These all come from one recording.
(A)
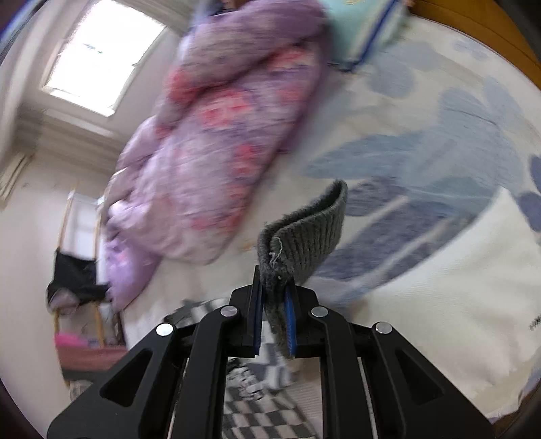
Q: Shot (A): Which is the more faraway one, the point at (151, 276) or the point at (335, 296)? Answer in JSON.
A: {"estimate": "point at (151, 276)"}
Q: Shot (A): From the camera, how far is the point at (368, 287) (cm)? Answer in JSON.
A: {"estimate_cm": 29}
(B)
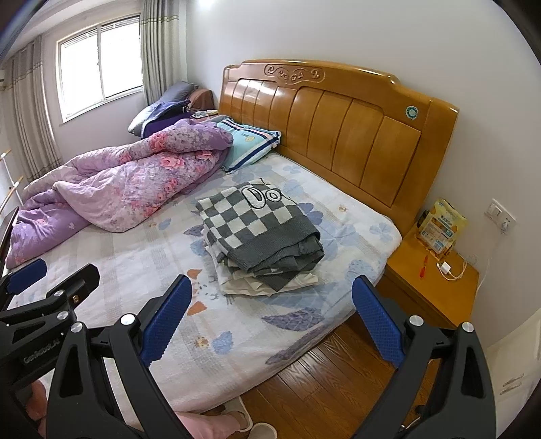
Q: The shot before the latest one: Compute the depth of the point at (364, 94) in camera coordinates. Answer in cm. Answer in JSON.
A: {"estimate_cm": 35}
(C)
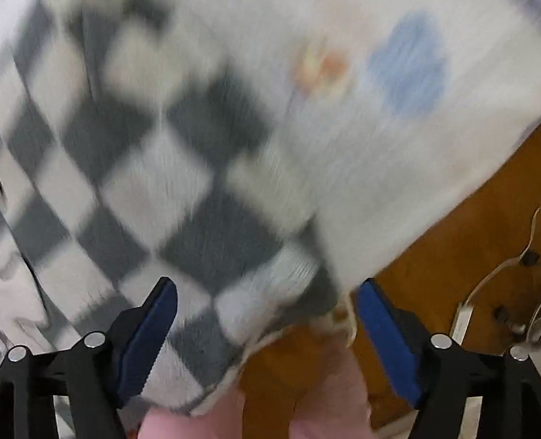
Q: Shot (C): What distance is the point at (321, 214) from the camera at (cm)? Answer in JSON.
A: {"estimate_cm": 20}
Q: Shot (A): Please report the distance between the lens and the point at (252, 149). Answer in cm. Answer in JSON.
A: {"estimate_cm": 39}
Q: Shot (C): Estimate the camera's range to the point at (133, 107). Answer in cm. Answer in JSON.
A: {"estimate_cm": 17}
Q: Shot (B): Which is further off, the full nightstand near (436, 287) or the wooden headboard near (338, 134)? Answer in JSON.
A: {"estimate": "wooden headboard"}
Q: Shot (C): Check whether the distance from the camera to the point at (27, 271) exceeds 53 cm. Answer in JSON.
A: {"estimate": false}
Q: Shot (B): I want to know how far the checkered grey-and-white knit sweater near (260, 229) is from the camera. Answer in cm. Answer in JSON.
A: {"estimate_cm": 58}
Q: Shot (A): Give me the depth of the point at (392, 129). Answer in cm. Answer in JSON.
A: {"estimate_cm": 31}
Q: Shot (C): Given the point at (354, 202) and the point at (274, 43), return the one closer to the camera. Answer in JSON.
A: {"estimate": "point at (274, 43)"}
